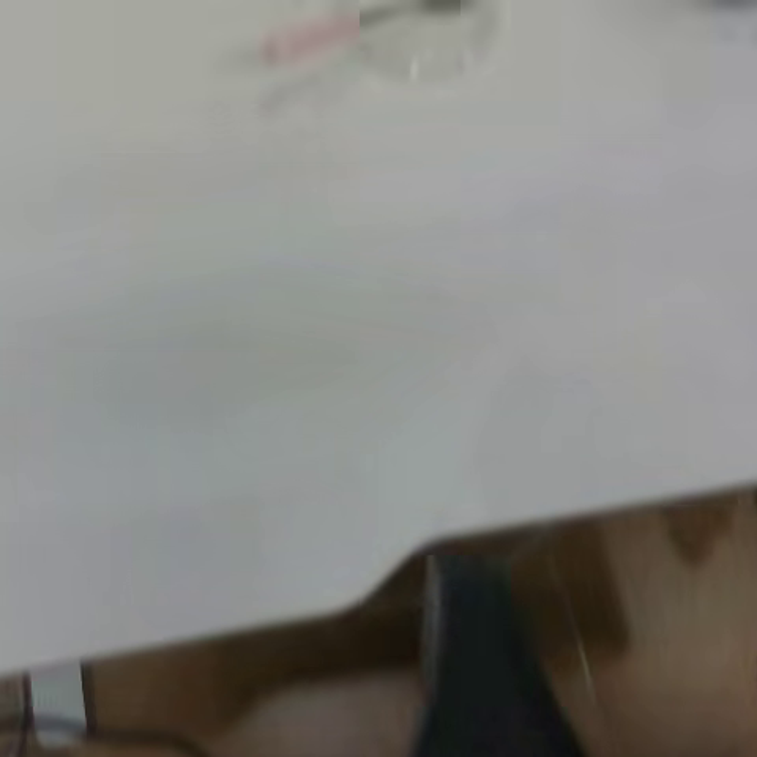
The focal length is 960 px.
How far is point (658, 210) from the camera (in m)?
0.503
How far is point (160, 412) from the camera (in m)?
0.466
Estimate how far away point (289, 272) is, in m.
0.490
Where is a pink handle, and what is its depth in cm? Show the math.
Pixel: (295, 43)
Endpoints: (263, 52), (360, 25)
Size in the image = √((360 - 263)² + (52 - 25)²) = 101 px
Physical size ≈ 5.6 cm
Distance = focal length × physical size / size in the image = 960 × 5.6 / 101 = 53.2 cm
